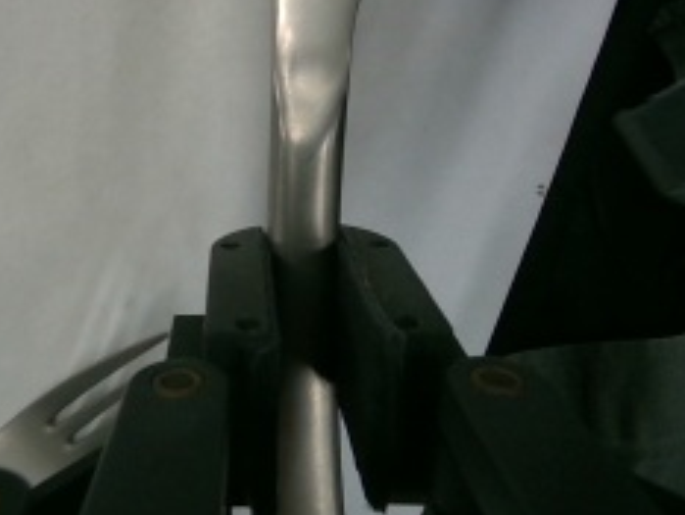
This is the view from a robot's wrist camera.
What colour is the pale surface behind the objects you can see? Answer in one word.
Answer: White
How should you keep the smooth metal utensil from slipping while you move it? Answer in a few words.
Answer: Grip it firmly and move slowly
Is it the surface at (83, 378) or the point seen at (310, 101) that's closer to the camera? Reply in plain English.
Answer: Of the point seen at (310, 101) and the surface at (83, 378), the one nearer the lens is the point seen at (310, 101).
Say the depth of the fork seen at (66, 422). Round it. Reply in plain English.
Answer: The distance from the camera to the fork seen at (66, 422) is 13 cm.
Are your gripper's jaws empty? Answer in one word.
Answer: No
